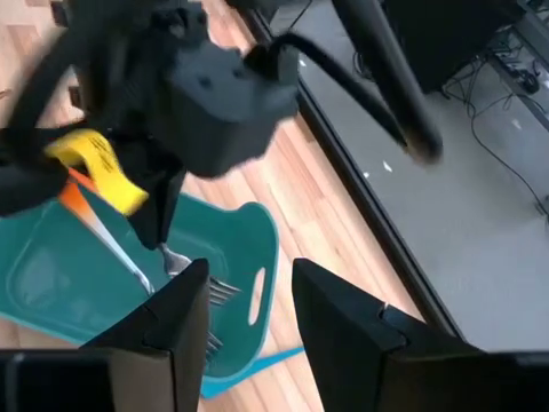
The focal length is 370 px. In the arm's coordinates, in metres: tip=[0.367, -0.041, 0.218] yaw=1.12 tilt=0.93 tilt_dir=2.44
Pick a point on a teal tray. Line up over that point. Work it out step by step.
Teal tray: at (39, 272)
Going straight down, the gripper lands at: (144, 367)
Offset right in the picture ≈ -0.092 m
Offset up in the picture ≈ 0.066 m
Picture right, in the arm's axes = (cos(yaw), sin(yaw)) = (cos(1.12), sin(1.12)) = (0.436, 0.900)
Picture up, in the arm's axes = (-sin(yaw), cos(yaw)) = (-0.900, 0.436)
Move = offset right × picture right + offset up × picture up = -0.092 × (0.436, 0.900) + 0.066 × (-0.900, 0.436) = (-0.100, -0.054) m
Goal = tip + move = (0.367, -0.041) + (-0.100, -0.054) = (0.267, -0.095) m
Distance to move = √((-0.100)² + (-0.054)²) = 0.114 m
Lined up already (within 0.02 m)? 0.114 ≥ 0.02, so no
